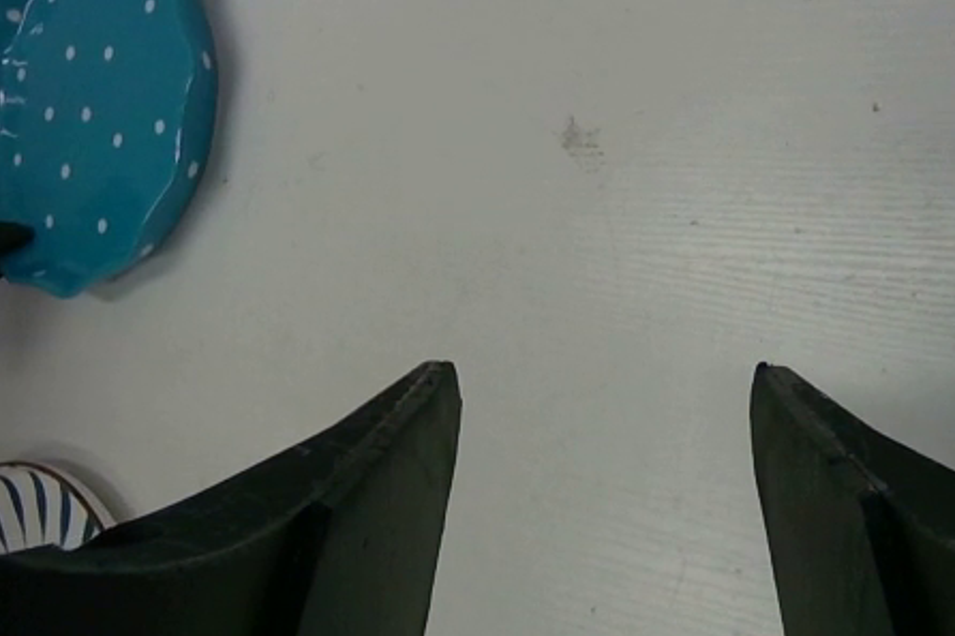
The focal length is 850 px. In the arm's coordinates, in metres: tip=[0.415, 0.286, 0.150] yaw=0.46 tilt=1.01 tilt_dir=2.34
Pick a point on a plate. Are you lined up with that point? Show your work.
Plate: at (91, 67)
Going straight down, the gripper lands at: (801, 358)
Offset right in the picture ≈ -0.365 m
Offset up in the picture ≈ 0.152 m
Picture right, in the arm's axes = (cos(yaw), sin(yaw)) = (cos(0.46), sin(0.46)) = (0.896, 0.444)
Picture up, in the arm's axes = (-sin(yaw), cos(yaw)) = (-0.444, 0.896)
Move = offset right * picture right + offset up * picture up = -0.365 * (0.896, 0.444) + 0.152 * (-0.444, 0.896) = (-0.395, -0.026) m
New position = tip + move = (0.415, 0.286) + (-0.395, -0.026) = (0.020, 0.260) m
Length of the move = sqrt((-0.395)^2 + (-0.026)^2) = 0.396 m
Lined up (within 0.02 m)? 0.396 >= 0.02, so no
